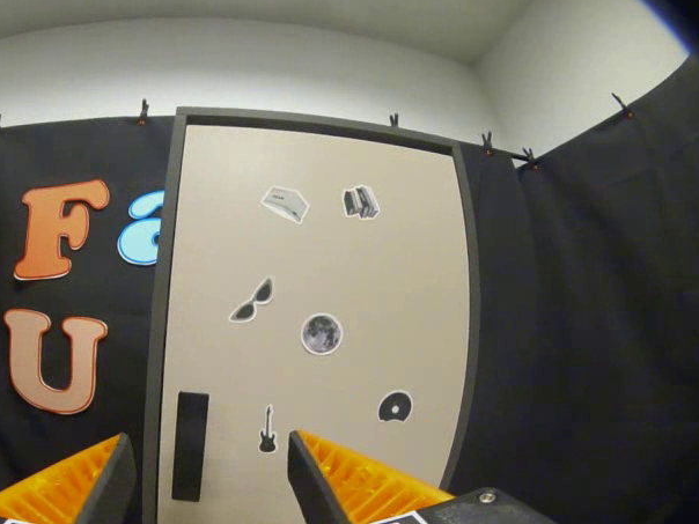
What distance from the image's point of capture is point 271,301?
0.36 meters

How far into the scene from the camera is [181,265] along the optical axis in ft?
1.13

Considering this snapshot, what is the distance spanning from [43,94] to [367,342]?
154.9 cm

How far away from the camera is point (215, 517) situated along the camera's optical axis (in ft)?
0.96

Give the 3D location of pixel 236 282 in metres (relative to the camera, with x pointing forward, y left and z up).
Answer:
(0.355, 0.109, -0.023)

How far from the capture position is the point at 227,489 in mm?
304

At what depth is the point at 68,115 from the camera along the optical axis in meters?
0.86

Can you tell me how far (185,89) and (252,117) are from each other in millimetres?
991

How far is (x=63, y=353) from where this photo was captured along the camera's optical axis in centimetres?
63.3

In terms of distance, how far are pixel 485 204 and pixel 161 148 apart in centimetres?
95.0

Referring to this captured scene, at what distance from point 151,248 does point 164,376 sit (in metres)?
0.55

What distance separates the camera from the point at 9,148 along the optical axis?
733mm

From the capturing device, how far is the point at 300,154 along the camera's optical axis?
1.353ft

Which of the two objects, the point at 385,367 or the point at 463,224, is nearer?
the point at 385,367

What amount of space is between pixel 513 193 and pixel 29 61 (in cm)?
202.1

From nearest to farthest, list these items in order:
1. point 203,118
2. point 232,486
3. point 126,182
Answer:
point 232,486
point 203,118
point 126,182

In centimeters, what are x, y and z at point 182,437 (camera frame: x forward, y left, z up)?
(30.1, 14.7, -19.6)

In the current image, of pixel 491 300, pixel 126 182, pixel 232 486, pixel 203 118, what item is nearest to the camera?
pixel 232 486

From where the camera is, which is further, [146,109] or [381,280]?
[146,109]

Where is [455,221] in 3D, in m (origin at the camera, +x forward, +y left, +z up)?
(0.449, -0.132, 0.055)

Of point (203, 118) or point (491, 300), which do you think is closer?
point (203, 118)

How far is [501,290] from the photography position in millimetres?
1056

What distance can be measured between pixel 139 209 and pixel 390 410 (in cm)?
75.3
